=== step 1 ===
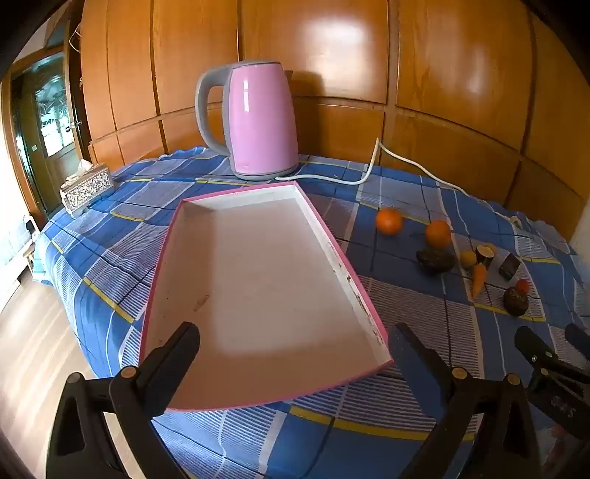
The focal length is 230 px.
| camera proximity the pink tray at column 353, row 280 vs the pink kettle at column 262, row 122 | The pink tray |
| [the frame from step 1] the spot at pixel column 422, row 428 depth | 115 mm |
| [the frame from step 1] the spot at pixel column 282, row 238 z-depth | 280 mm |
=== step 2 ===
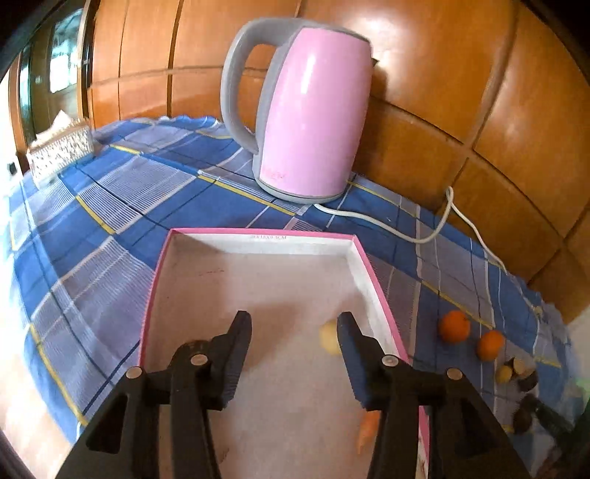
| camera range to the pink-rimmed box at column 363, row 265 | 211 mm |
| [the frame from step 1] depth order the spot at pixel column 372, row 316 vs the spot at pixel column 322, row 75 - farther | The spot at pixel column 322, row 75 |
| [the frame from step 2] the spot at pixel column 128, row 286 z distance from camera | 170 mm |
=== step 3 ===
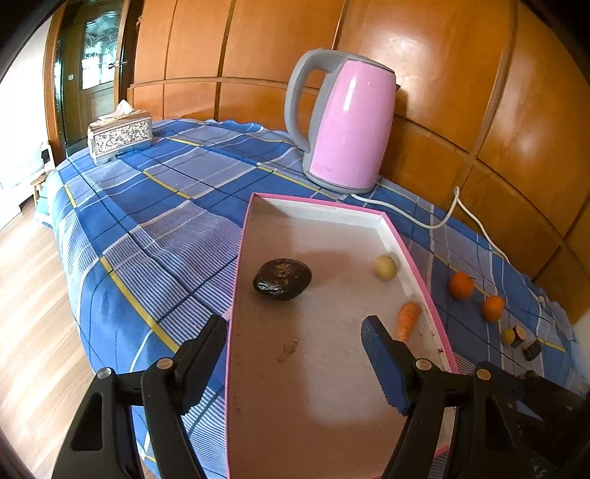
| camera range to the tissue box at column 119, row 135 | 354 mm |
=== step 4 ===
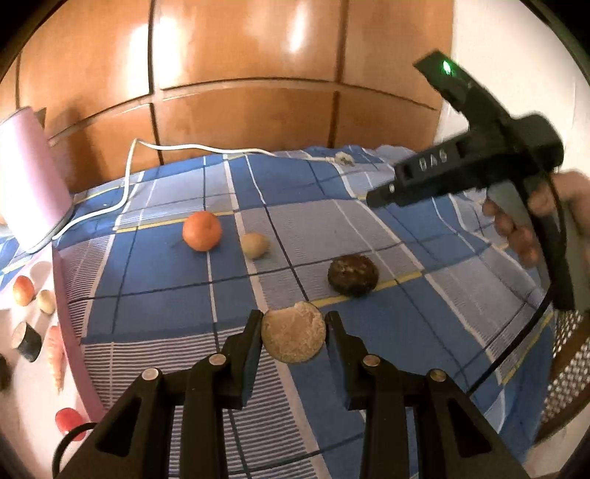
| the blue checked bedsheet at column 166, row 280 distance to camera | 189 mm |
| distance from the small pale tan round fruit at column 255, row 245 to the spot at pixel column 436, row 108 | 707 mm |
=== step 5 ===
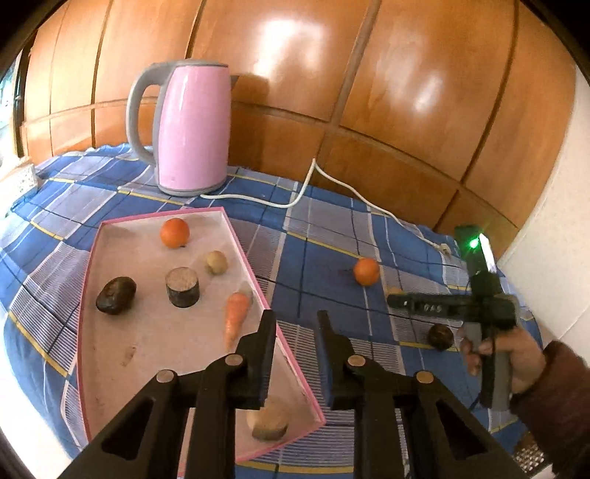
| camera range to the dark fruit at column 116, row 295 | 166 mm |
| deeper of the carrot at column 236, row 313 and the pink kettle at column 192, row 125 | The pink kettle |
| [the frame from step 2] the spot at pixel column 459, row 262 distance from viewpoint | 309 mm |
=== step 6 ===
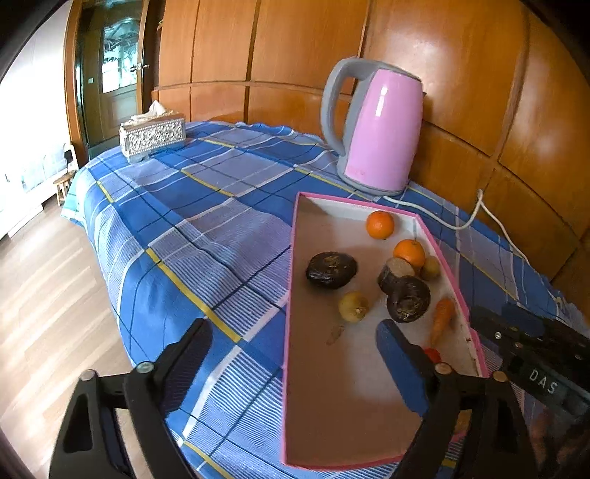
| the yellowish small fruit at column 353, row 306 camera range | 184 mm |
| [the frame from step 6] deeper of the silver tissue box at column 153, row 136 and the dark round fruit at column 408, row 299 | The silver tissue box |
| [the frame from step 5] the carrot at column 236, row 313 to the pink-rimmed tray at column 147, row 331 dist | 94 mm |
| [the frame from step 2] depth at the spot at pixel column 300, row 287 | 208 mm |
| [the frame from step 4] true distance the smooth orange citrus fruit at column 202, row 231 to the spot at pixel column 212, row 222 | 16 mm |
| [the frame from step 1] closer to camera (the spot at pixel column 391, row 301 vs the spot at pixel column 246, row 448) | The spot at pixel column 246, row 448 |
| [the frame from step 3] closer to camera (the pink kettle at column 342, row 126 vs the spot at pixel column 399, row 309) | The spot at pixel column 399, row 309 |
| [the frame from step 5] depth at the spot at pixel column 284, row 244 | 336 mm |
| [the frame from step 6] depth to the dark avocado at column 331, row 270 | 203 mm |
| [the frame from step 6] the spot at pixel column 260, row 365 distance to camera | 162 mm |
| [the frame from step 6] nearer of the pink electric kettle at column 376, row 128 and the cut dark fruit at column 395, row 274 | The cut dark fruit |
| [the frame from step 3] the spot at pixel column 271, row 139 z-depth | 536 mm |
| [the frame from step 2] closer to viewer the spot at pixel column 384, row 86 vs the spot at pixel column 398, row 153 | The spot at pixel column 384, row 86 |
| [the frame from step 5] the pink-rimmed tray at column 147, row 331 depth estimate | 178 mm |
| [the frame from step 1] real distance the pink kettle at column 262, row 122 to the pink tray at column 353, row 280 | 327 mm |
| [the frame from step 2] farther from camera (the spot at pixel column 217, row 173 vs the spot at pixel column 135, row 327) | The spot at pixel column 217, row 173 |
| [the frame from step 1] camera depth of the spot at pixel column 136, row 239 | 302 mm |
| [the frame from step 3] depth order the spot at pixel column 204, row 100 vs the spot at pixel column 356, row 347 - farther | The spot at pixel column 204, row 100 |
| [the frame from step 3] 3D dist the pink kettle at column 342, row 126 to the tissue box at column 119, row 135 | 489 mm |
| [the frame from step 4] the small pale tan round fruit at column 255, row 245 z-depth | 212 mm |
